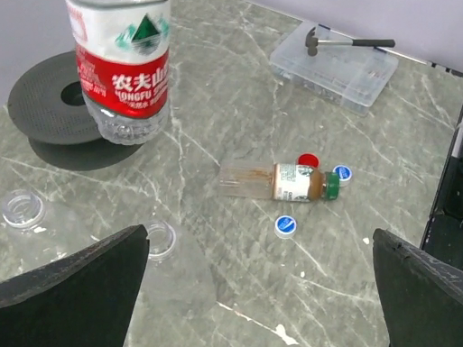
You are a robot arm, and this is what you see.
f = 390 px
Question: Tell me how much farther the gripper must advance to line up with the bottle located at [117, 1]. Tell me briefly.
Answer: 0.147 m.

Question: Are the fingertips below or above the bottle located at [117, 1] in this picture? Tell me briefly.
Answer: In the picture, the fingertips are below the bottle located at [117, 1].

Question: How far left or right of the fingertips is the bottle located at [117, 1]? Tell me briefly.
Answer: Estimate: 0.087 m to the left.

